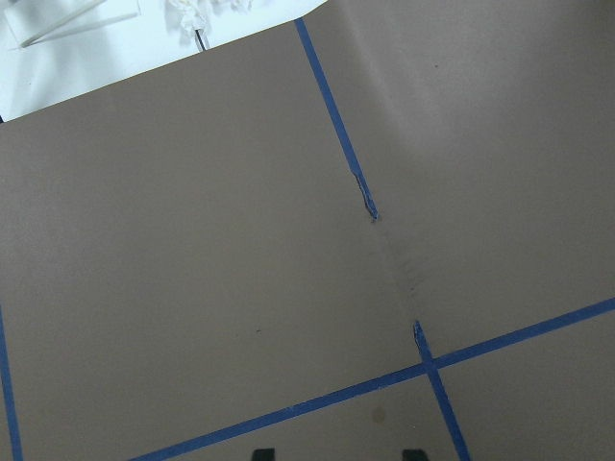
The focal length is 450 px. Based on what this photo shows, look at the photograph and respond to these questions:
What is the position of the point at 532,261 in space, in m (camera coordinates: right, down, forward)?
(0.213, 0.027, 0.424)

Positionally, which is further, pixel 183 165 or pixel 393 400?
pixel 183 165

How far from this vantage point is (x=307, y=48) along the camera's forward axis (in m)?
0.502

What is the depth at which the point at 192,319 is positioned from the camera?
0.445 metres

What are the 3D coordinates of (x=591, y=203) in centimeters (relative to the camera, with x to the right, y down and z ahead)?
(27.4, -2.9, 43.0)

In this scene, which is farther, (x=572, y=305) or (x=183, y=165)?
(x=183, y=165)

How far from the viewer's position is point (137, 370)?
43.8cm

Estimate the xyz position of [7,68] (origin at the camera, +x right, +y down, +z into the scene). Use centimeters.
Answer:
(-43.6, -23.9, 64.4)

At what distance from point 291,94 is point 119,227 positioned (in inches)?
9.21

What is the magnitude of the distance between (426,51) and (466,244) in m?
0.217

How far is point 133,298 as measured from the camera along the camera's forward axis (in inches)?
17.95

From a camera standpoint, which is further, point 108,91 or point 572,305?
point 108,91

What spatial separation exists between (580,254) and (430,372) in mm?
181

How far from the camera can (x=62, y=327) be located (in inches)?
17.96

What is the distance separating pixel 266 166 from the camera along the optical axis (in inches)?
18.67

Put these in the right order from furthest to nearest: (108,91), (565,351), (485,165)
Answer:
(108,91)
(485,165)
(565,351)

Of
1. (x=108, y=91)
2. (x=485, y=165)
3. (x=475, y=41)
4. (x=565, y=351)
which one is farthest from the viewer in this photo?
(x=108, y=91)

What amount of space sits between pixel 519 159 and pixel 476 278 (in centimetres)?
12.9

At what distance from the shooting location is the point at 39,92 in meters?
0.629

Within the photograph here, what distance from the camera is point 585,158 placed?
0.441 m

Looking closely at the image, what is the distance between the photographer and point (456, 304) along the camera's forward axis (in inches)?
16.60

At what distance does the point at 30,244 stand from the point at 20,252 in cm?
1.3

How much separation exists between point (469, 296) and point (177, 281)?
287 millimetres
